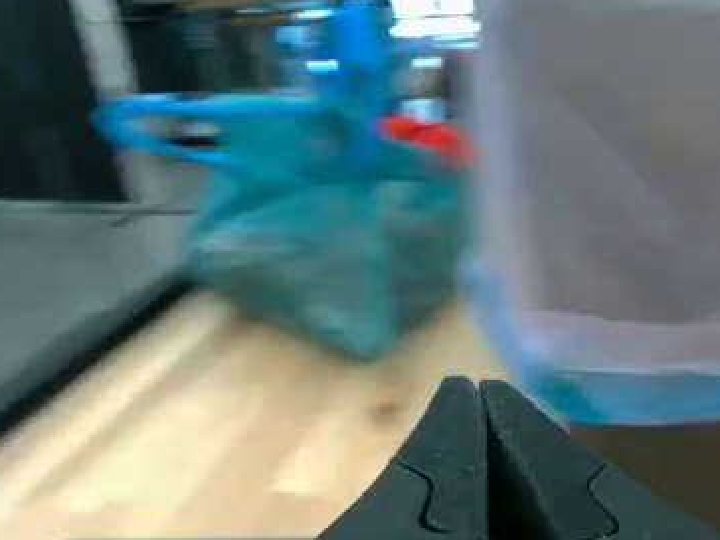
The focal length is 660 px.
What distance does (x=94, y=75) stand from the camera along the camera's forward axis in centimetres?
309.0

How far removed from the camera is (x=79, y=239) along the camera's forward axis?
298.8 cm

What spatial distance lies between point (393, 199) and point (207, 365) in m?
0.17

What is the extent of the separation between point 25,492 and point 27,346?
6.610 ft

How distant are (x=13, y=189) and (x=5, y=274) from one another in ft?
2.54

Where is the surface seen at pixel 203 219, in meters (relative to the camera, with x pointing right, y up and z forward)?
(-0.112, 0.036, 0.490)

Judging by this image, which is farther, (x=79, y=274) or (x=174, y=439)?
(x=79, y=274)

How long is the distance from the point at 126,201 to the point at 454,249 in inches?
121.63

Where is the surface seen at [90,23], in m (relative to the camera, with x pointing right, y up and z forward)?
(-1.166, 1.072, 3.029)

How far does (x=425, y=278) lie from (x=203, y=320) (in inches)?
6.56

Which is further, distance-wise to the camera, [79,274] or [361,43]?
[79,274]

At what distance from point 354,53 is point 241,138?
7.00 inches

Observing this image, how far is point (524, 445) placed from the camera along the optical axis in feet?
0.25

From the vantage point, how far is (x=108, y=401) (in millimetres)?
415

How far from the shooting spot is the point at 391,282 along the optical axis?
1.419 feet

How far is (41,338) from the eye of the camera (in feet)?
7.22

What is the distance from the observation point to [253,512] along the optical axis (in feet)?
1.02

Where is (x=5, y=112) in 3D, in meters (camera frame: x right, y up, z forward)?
(-1.610, 0.717, 3.197)

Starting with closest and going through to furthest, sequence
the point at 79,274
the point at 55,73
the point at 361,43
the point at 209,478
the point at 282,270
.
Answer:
1. the point at 209,478
2. the point at 361,43
3. the point at 282,270
4. the point at 79,274
5. the point at 55,73

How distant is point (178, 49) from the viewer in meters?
3.18

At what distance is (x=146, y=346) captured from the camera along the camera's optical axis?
47.1 centimetres

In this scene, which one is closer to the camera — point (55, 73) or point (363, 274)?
point (363, 274)

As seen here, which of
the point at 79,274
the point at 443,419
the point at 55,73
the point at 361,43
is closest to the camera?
the point at 443,419
